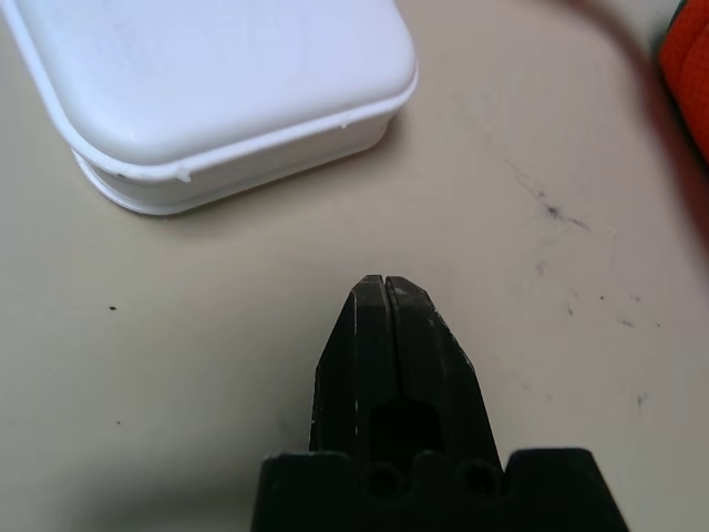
[INFO] pixel (273, 509) distance from viewpoint (millimeters): 58
[INFO] pixel (70, 292) depth (from camera) (millimeters): 131
[INFO] pixel (699, 431)-pixel (238, 45) closer to camera: pixel (238, 45)
[INFO] depth to pixel (48, 143) (millimeters): 140
